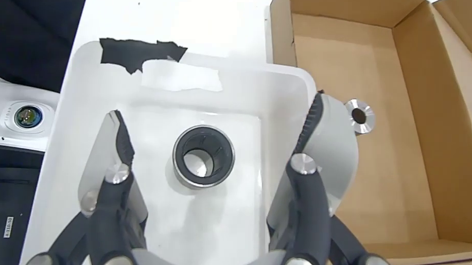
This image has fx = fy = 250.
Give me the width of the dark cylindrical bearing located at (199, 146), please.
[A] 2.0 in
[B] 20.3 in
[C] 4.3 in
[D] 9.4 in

A

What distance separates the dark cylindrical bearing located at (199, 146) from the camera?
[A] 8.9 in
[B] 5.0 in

A

